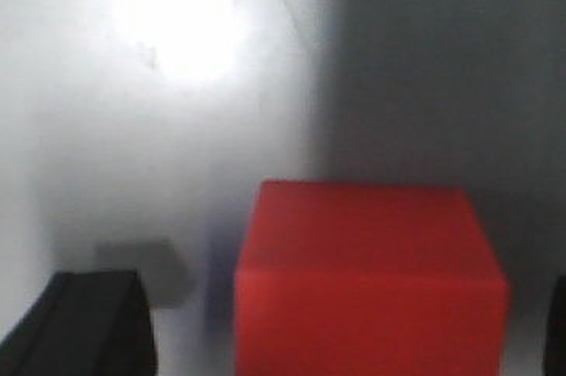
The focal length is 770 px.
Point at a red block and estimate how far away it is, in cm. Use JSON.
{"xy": [372, 289], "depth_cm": 10.2}
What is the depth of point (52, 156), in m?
0.13
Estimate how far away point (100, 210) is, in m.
0.14
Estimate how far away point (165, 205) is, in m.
0.14
